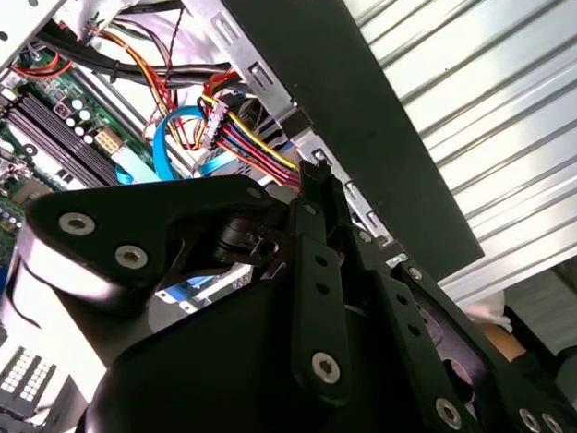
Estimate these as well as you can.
Prompt: Point (282, 236) is how far from the camera (mm)? Format: JSON
Response: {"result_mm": 109}

Prompt: Point (568, 65) is how far from the camera (mm)? Format: JSON
Response: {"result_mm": 319}

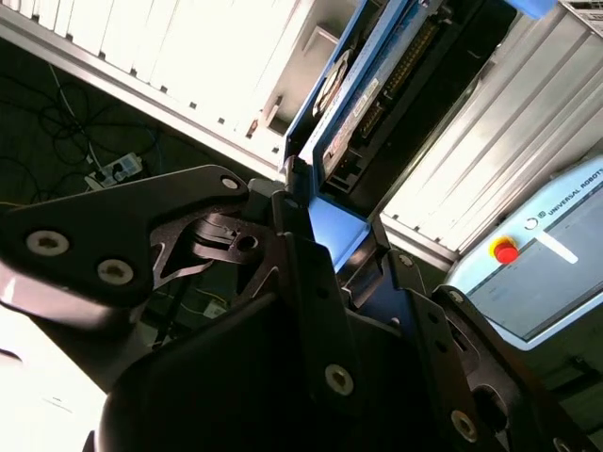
Prompt: Point (141, 27) is how far from the camera (mm)? Format: JSON
Response: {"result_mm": 429}

Prompt: Point (232, 86) is how far from the camera (mm)? Format: JSON
Response: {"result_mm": 461}

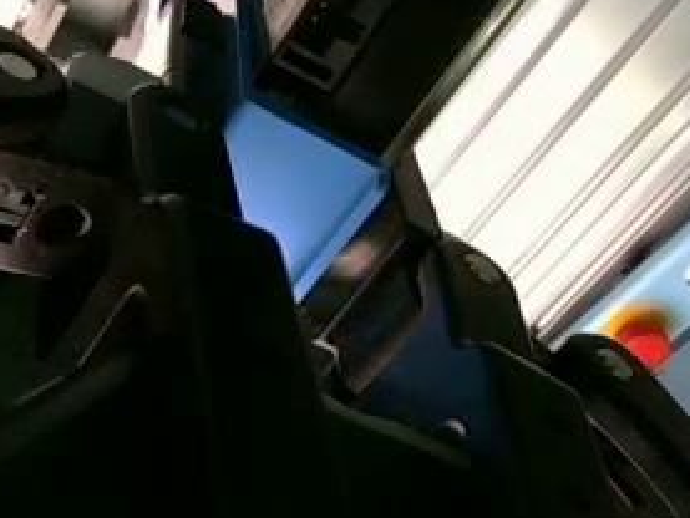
Prompt: Point (566, 454) is how far from the camera (mm)? Format: JSON
Response: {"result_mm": 99}

Prompt: Point (678, 337) is how far from the camera (mm)? Format: JSON
Response: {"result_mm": 599}

